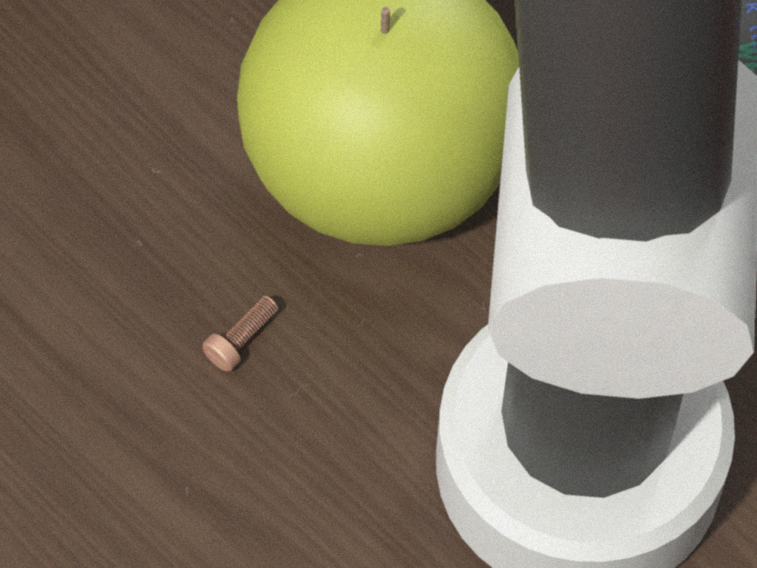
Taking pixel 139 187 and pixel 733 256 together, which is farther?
pixel 139 187

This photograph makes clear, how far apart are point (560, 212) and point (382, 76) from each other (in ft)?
0.508

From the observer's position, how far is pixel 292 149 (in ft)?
2.713

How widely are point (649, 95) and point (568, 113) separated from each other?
22 mm

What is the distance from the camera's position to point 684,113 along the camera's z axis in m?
0.629

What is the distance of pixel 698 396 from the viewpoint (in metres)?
0.819

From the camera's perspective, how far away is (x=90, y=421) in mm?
850

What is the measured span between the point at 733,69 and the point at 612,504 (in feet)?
0.641

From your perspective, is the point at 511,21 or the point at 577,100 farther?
the point at 511,21

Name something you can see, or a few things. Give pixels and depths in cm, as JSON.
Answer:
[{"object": "bolt", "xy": [238, 335], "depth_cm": 85.6}]

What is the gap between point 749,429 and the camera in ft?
2.800

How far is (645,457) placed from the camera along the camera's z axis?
2.590 feet

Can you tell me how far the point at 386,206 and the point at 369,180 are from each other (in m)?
0.010

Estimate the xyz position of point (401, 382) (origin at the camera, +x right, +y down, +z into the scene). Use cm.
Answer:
(0.7, 2.9, 85.8)

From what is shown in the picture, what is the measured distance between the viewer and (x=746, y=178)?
2.290 feet

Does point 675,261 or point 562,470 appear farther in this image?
point 562,470

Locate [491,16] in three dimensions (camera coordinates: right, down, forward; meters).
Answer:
(0.032, -0.077, 0.842)

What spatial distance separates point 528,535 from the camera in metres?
0.801
